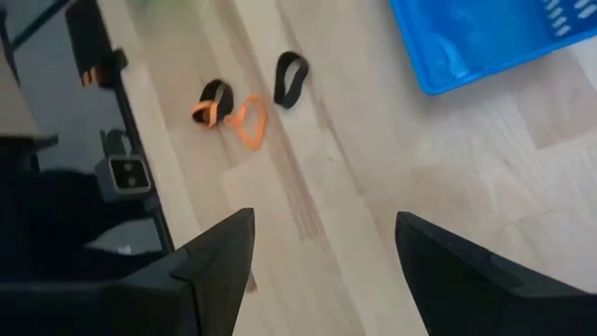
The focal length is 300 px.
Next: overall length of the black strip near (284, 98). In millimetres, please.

51 mm

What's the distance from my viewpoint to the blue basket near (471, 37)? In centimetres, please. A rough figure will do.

25 cm

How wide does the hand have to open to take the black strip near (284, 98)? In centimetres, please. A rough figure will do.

3 cm

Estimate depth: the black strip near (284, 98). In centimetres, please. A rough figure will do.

29 cm

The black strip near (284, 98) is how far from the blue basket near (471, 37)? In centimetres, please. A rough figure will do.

17 cm

